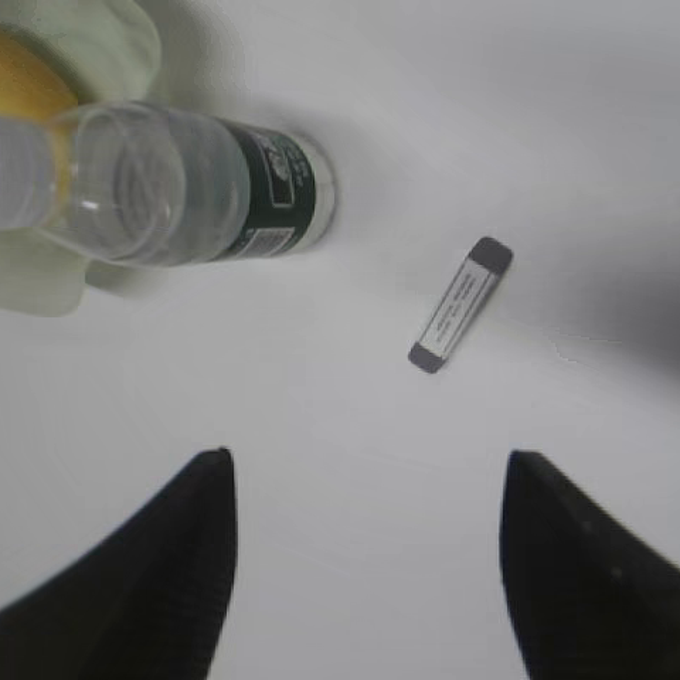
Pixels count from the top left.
remaining stroke from the fingertips to the bottle ... 0.120 metres.
L/R of the bottle w.r.t. gripper ... Left.
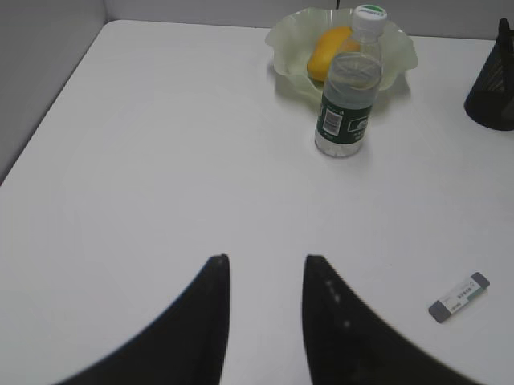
remaining stroke from the fingertips to the bottle ... 0.319 metres.
L/R of the bottle w.r.t. gripper ... Right.
